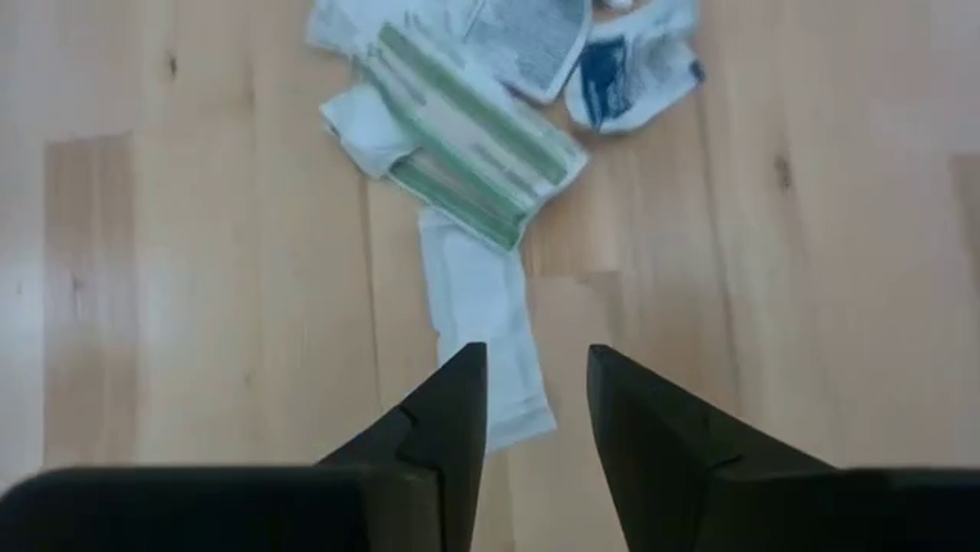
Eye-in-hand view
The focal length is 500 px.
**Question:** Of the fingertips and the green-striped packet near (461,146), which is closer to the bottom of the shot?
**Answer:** the fingertips

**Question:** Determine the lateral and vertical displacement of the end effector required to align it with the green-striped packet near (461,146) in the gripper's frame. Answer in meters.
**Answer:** left: 0.020 m; up: 0.038 m

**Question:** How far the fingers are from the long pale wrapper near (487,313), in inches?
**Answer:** 2.5 in

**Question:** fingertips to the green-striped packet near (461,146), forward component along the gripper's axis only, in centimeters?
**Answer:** 8.0 cm

